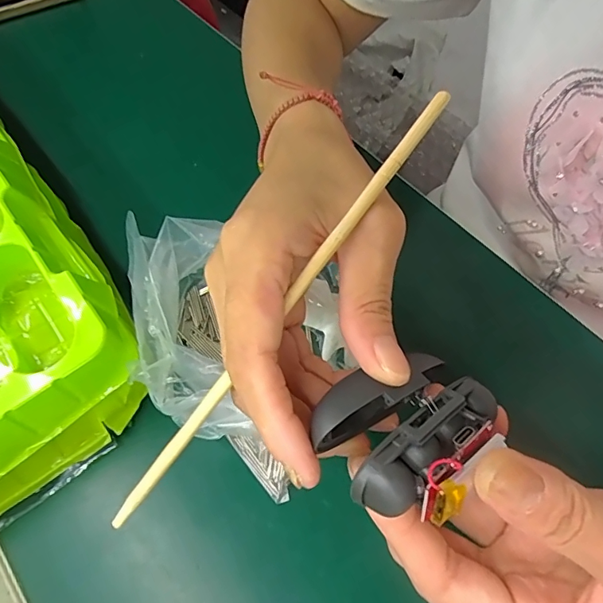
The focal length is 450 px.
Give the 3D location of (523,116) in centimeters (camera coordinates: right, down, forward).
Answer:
(12.2, -10.2, 25.0)

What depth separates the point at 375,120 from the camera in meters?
0.99

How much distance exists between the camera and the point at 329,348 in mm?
228

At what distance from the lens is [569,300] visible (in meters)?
0.32

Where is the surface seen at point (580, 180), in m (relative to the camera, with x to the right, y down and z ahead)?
(0.148, -0.065, 0.242)

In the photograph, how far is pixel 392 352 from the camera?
0.15 meters

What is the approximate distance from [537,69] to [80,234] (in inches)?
10.36

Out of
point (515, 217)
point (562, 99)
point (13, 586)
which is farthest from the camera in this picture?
point (515, 217)

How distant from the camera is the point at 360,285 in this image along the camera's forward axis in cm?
16.2

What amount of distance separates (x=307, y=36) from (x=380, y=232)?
184mm

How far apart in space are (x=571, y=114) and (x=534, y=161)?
0.03 m

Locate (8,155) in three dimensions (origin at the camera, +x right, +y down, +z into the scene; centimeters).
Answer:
(-16.5, -8.2, 25.6)

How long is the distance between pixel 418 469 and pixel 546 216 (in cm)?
20.5

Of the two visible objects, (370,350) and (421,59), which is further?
(421,59)

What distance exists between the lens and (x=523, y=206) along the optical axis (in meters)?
0.29

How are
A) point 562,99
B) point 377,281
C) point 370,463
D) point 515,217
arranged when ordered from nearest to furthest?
1. point 370,463
2. point 377,281
3. point 562,99
4. point 515,217

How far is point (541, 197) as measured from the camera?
0.878 feet

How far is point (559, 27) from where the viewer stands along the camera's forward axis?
215 millimetres

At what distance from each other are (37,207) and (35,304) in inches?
2.22

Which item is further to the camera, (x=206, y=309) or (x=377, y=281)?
(x=206, y=309)

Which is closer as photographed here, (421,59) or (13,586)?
(13,586)

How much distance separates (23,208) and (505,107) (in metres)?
0.27

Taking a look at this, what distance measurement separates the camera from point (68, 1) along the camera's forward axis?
1.356ft
